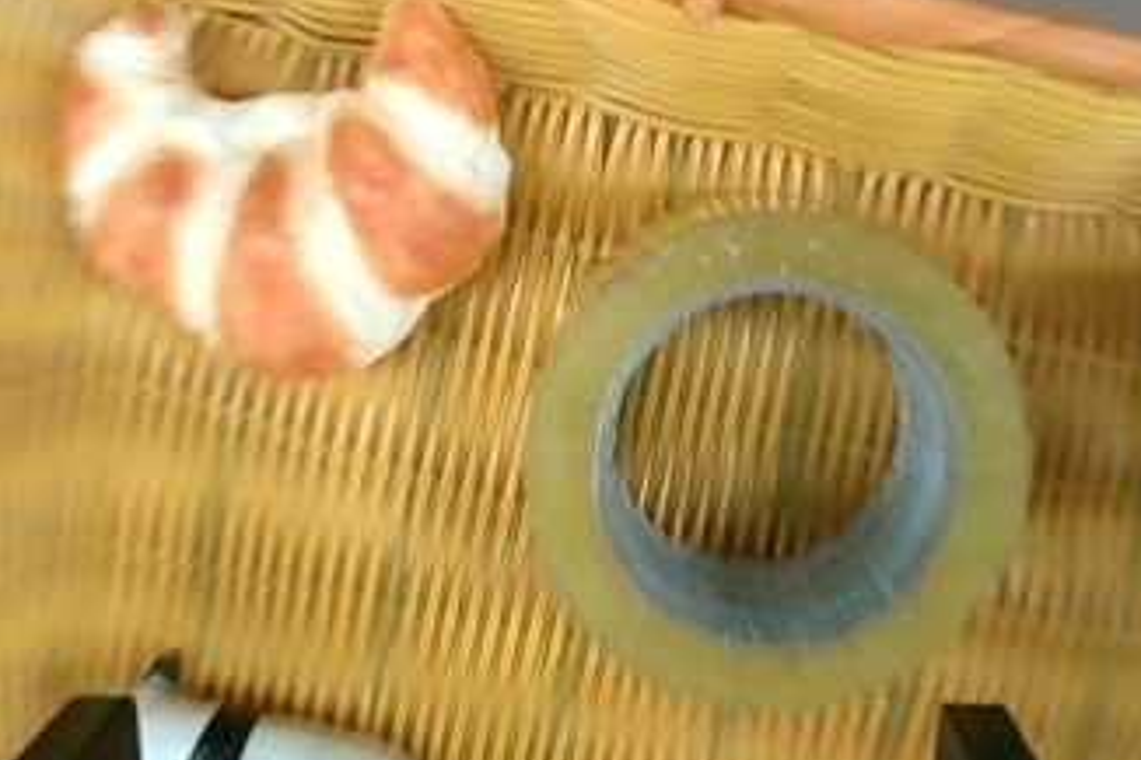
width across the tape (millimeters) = 110
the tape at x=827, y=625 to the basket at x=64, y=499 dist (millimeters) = 193
